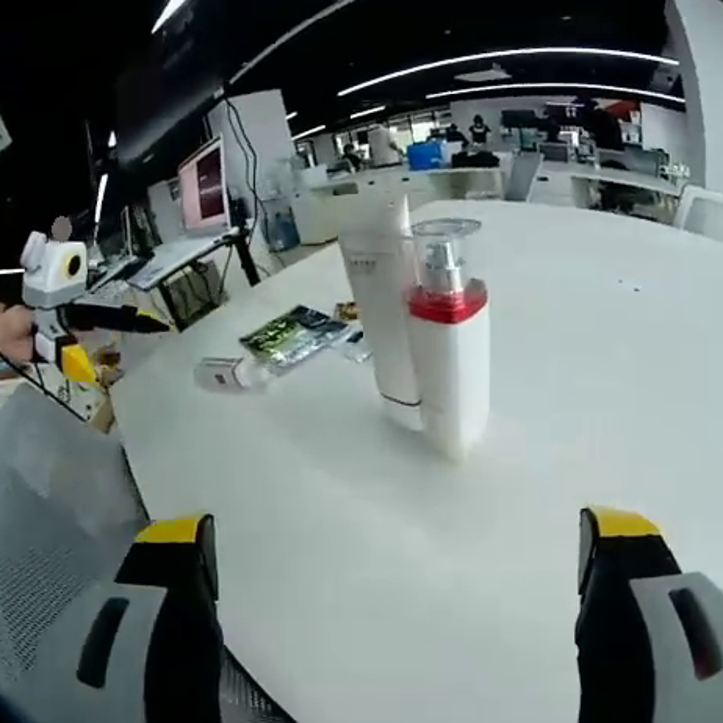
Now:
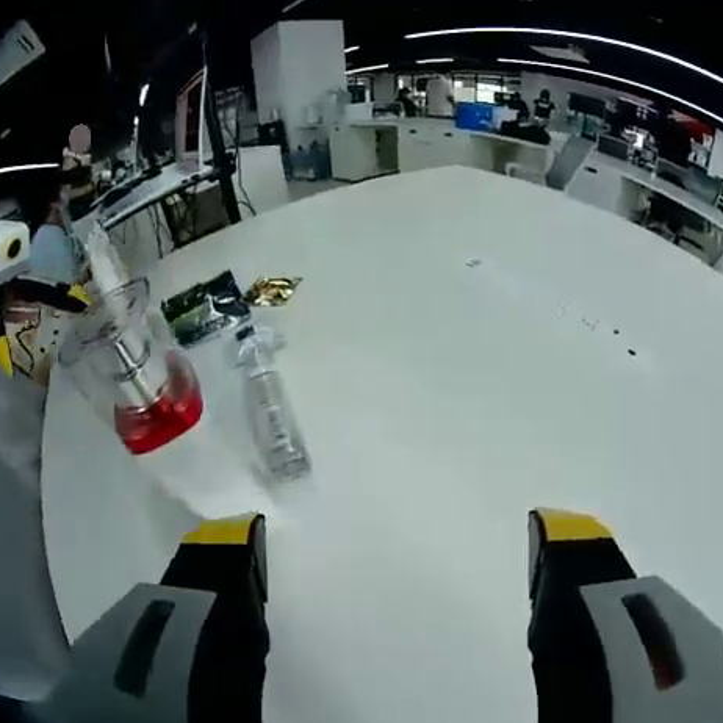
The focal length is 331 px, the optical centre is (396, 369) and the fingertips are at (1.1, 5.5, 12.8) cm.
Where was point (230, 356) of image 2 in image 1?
[350, 357]
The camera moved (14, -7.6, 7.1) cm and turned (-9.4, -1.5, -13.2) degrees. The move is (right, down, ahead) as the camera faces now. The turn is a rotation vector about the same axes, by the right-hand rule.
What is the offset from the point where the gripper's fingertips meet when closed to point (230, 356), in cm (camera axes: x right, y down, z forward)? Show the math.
Match in image 1: (350, 357)
Lens distortion: too large to triangulate
Depth ≈ 30.6 cm
Right of the camera ≈ -16.8 cm
Down from the camera ≈ -1.4 cm
Offset = (right, down, depth) - fingertips = (-16.8, -1.4, 30.6) - (1.1, 5.5, 12.8) = (-17.9, -6.9, 17.8) cm
If I closed now, would that point be between the fingertips? no
